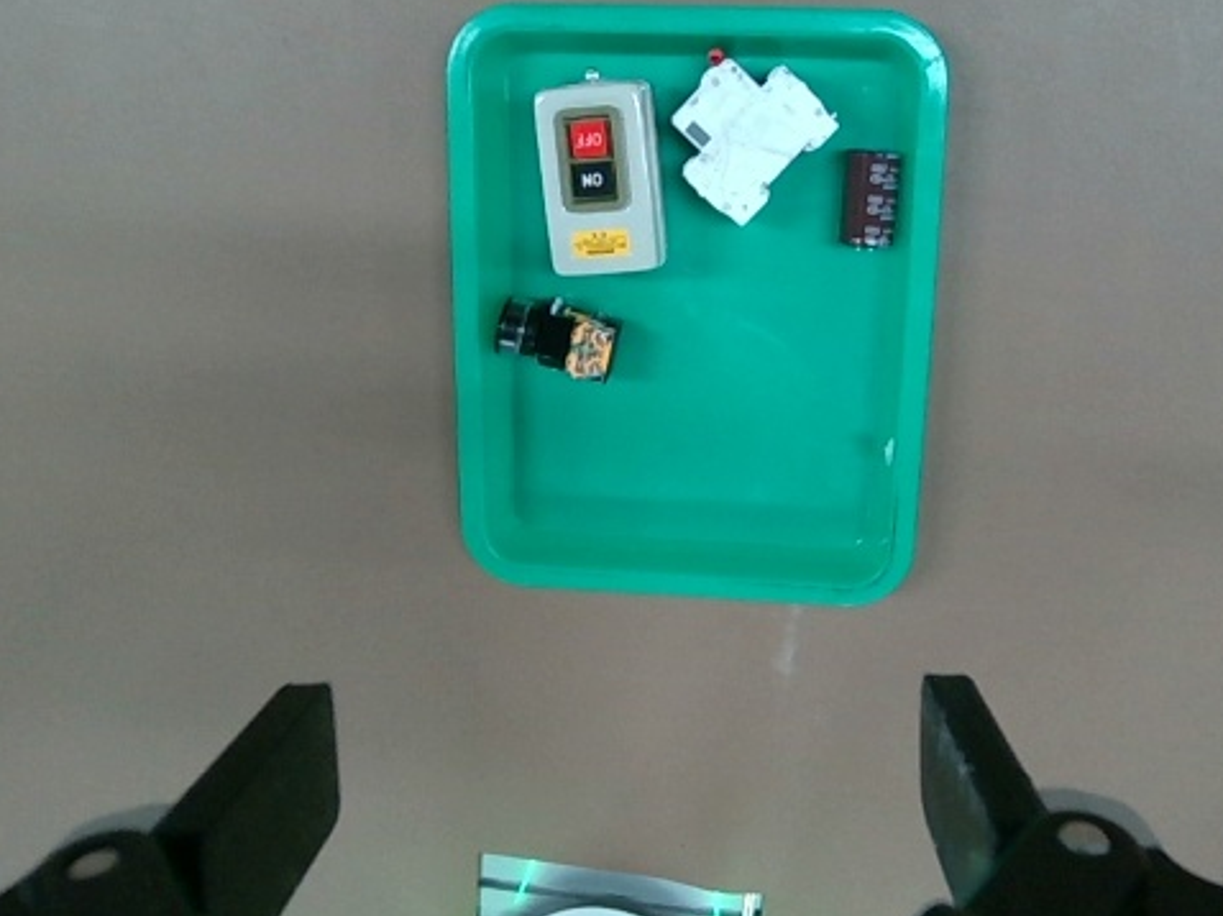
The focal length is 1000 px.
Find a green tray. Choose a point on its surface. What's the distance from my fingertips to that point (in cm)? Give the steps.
Where the fingertips would meet: at (634, 698), depth ~ 16.4 cm
Green tray: at (743, 464), depth ~ 59.1 cm
Ahead = object depth - fingertip depth = 59.1 - 16.4 = 42.7 cm
Right of the fingertips ~ 3.8 cm
Down from the fingertips ~ 2.2 cm
Straight-line distance = sqrt(ahead**2 + right**2 + down**2) = sqrt(42.7**2 + 3.8**2 + 2.2**2) = 42.9 cm
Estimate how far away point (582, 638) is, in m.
0.63
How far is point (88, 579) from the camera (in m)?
0.65
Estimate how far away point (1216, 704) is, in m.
0.60
